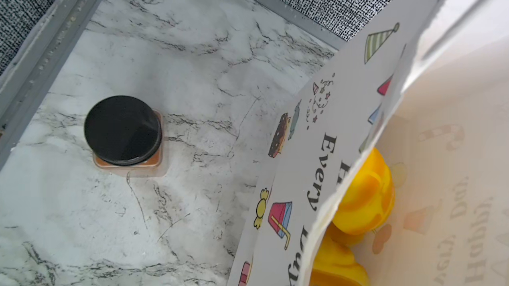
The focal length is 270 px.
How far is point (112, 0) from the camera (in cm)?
28.4
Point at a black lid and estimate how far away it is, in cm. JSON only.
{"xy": [123, 133], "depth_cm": 17.4}
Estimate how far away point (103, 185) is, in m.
0.252
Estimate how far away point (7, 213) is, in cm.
22.3
